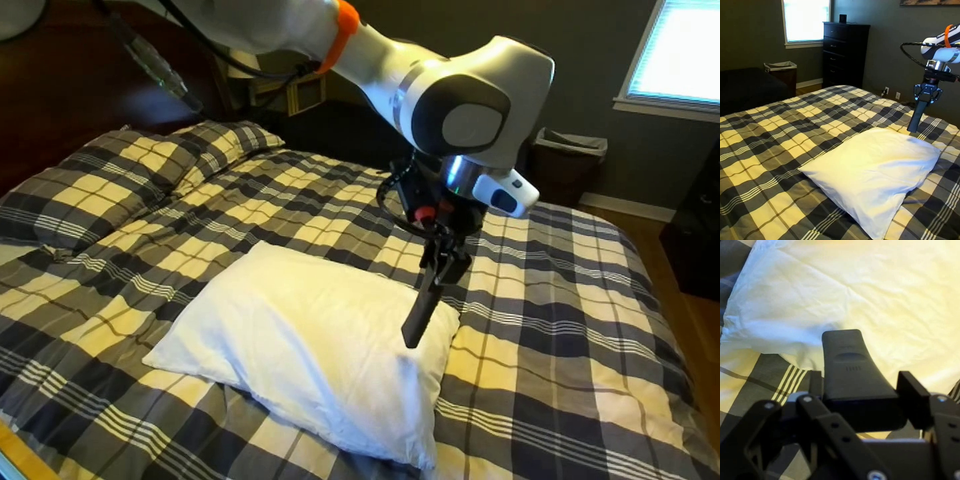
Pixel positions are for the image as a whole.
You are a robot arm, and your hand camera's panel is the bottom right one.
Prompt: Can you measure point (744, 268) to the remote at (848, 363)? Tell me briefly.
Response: ~28.0 cm

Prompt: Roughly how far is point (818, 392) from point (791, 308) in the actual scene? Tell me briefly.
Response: Roughly 26.1 cm in a straight line.

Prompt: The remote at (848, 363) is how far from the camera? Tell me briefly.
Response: Estimated at 19.8 cm.

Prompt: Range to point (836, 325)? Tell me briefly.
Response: It's roughly 38.2 cm from the lens.

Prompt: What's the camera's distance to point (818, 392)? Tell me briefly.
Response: Estimated at 13.3 cm.

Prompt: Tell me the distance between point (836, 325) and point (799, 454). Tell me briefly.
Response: ~27.7 cm

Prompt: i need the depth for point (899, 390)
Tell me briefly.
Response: About 16.6 cm from the camera.

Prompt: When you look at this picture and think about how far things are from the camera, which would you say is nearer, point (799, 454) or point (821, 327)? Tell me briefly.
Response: Point (821, 327) is closest.

